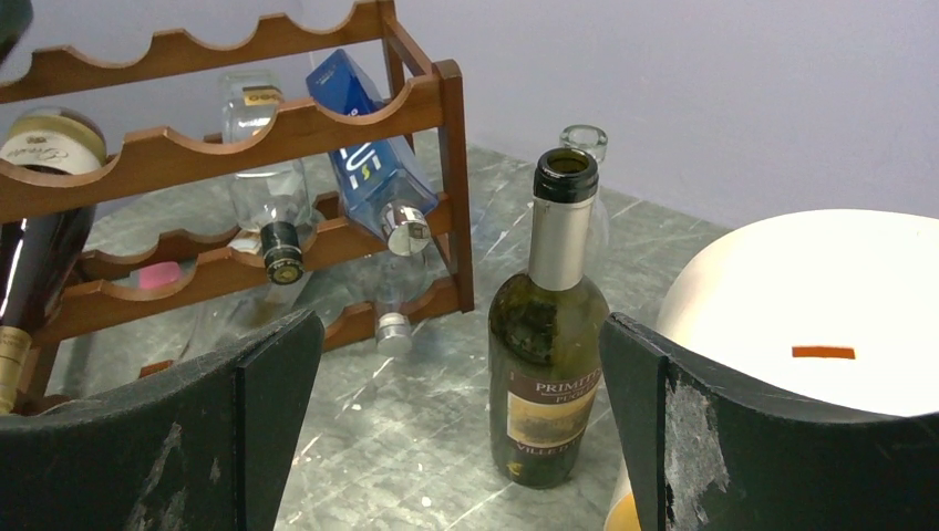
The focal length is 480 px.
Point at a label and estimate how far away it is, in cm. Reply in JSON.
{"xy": [549, 404], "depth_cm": 29.0}
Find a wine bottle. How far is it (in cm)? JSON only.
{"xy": [549, 310], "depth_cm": 26.1}
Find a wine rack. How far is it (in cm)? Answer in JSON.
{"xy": [164, 159], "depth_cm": 31.7}
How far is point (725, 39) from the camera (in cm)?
50.5
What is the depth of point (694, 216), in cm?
64.0
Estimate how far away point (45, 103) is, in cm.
59.4
